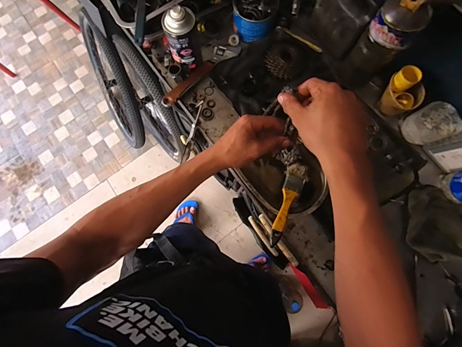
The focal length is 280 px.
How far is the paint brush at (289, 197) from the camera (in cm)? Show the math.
Edge pixels: (296, 162), (275, 246)
Real size parallel to the image plane ≈ 17.1 cm
Apparent size = √((296 − 275)² + (246 − 162)²) = 87 px
Distance from the camera = focal length × real size ÷ apparent size = 280 × 17.1 ÷ 87 = 55.0 cm
